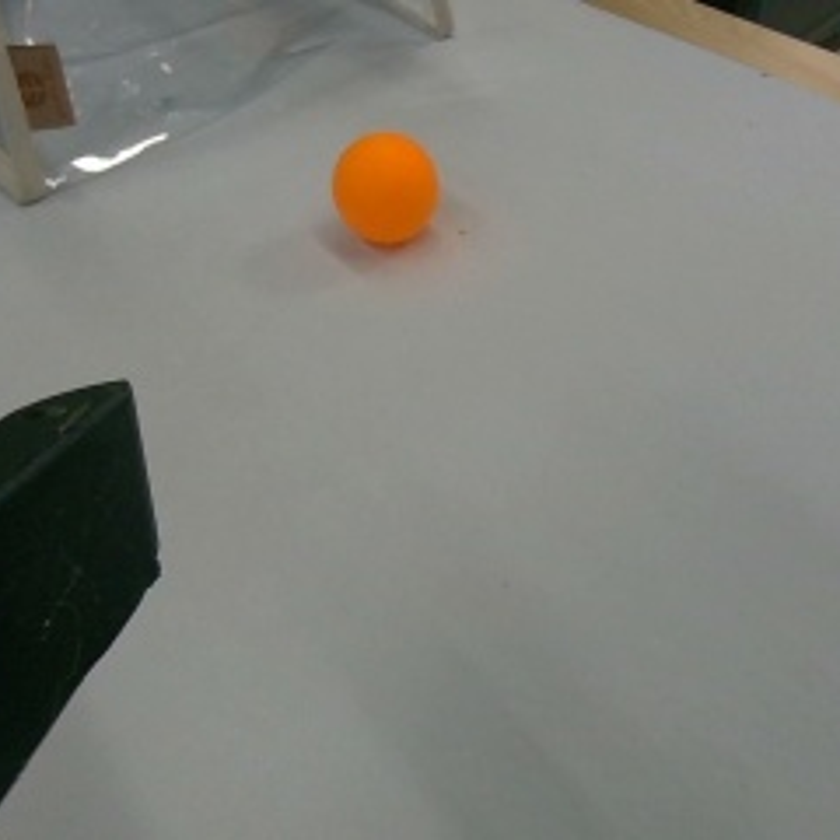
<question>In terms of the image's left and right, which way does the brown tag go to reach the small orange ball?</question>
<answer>Right</answer>
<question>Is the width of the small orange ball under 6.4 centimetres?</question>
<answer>Yes</answer>
